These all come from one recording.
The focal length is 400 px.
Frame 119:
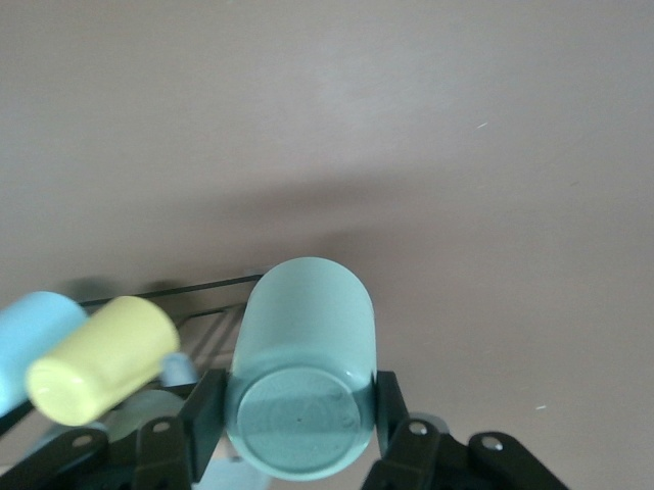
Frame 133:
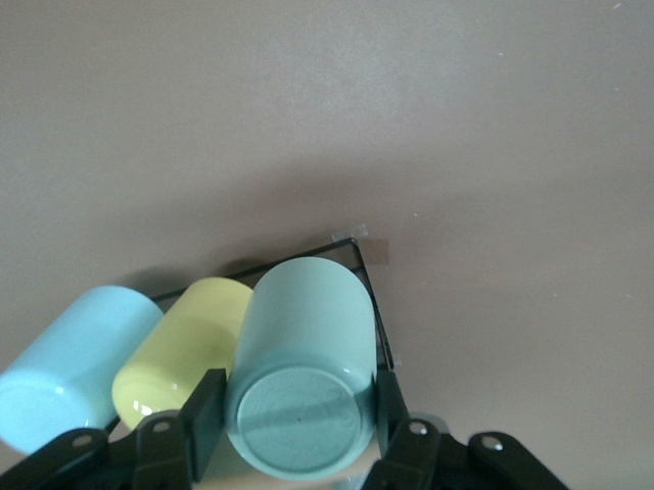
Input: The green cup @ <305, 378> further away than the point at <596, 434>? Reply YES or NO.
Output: NO
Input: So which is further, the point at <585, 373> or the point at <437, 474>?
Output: the point at <585, 373>
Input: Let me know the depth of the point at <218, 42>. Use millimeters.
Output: 297 mm
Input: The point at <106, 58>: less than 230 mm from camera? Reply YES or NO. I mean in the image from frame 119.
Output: NO
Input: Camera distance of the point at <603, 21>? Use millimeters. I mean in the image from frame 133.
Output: 295 mm
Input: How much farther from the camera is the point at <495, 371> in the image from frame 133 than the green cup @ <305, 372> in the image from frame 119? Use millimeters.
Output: 249 mm
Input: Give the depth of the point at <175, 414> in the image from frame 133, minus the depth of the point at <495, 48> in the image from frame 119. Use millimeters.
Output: -235 mm
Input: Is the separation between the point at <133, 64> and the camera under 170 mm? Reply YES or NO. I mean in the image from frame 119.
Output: NO
